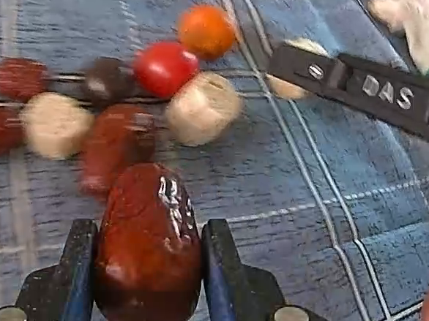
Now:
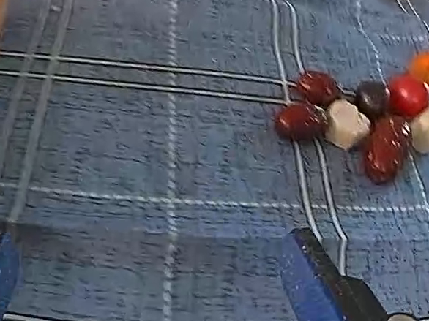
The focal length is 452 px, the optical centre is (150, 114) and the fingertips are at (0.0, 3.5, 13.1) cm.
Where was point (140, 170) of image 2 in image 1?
out of view
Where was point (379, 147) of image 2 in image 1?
[94, 151]
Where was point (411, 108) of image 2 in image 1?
[164, 87]
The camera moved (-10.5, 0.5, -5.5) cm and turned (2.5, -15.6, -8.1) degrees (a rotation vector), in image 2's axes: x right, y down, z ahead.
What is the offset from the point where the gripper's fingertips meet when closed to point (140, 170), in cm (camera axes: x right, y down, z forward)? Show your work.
In image 1: out of view, so can't triangulate
Depth ≈ 22.1 cm
Right of the camera = (x − centre x) × depth ÷ focal length = (140 − 150) × 22.1 ÷ 452 = -0.5 cm
Down from the camera = (y − centre y) × depth ÷ focal length = (170 − 114) × 22.1 ÷ 452 = 2.7 cm
From the fingertips = (right, down, depth) − fingertips = (-0.5, 2.7, 22.1) − (0.0, 3.5, 13.1) = (-0.5, -0.8, 9.0) cm
Between the fingers? no
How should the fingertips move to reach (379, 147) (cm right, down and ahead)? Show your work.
In image 1: (94, 151)
Lens distortion: too large to triangulate
Depth ≈ 23.1 cm
Right of the camera ≈ 12.9 cm
Down from the camera ≈ 1.8 cm
From the fingertips = (right, down, depth) − fingertips = (12.9, 1.8, 23.1) − (0.0, 3.5, 13.1) = (12.9, -1.7, 10.0) cm
Between the fingers? no
